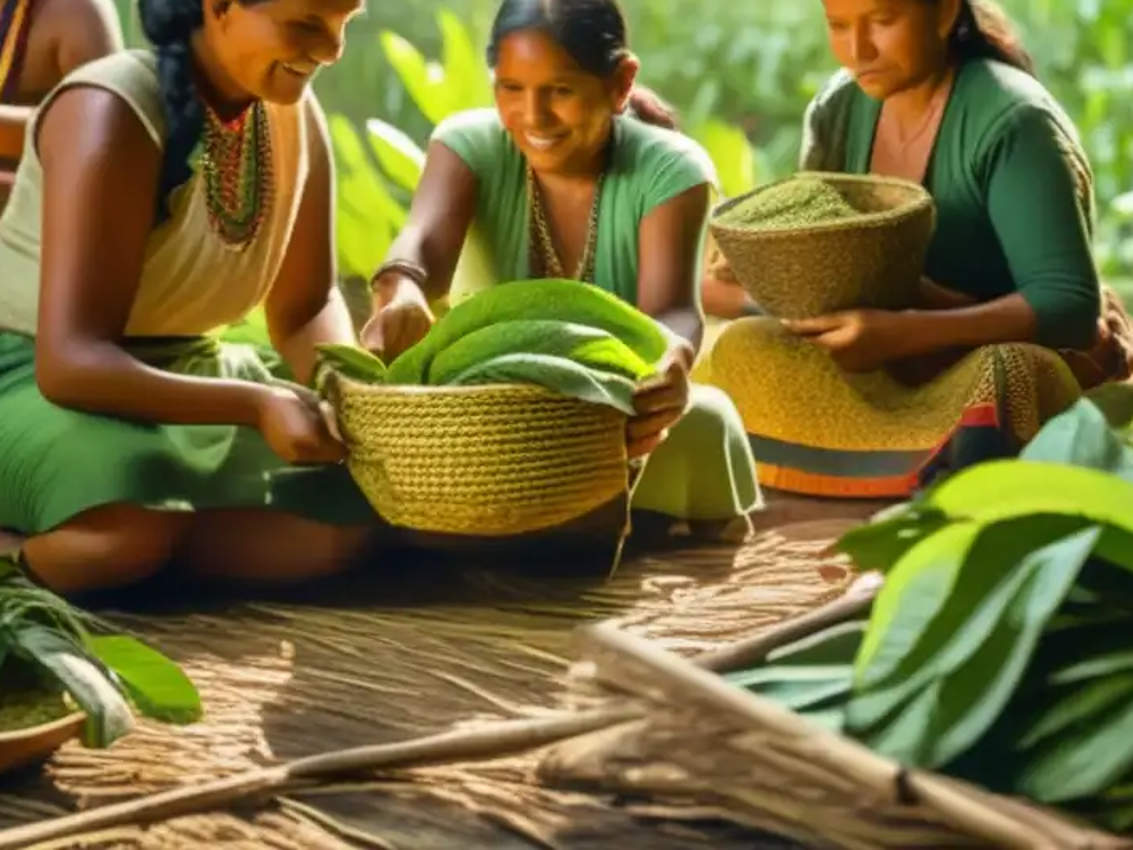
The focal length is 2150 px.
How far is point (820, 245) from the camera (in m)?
3.562
